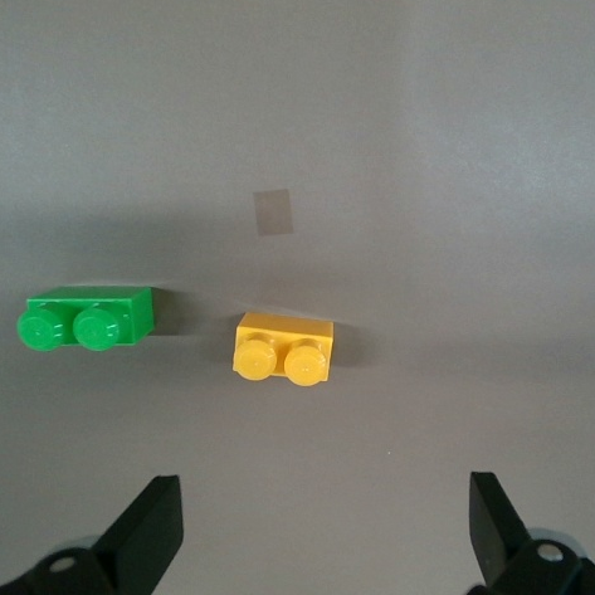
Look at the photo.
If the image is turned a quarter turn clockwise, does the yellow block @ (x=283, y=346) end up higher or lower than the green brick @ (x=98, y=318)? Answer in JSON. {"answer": "lower"}
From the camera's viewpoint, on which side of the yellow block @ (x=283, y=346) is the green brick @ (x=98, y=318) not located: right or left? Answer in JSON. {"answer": "right"}
